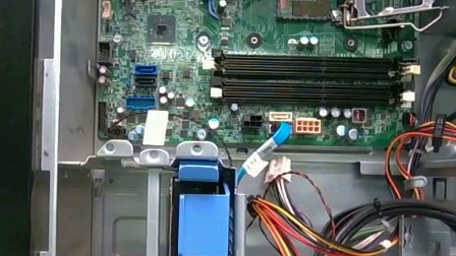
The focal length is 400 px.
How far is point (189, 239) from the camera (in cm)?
16.8
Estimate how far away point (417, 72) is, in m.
0.292
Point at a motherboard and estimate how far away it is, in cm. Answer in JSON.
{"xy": [227, 36], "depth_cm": 31.1}
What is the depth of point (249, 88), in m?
0.305
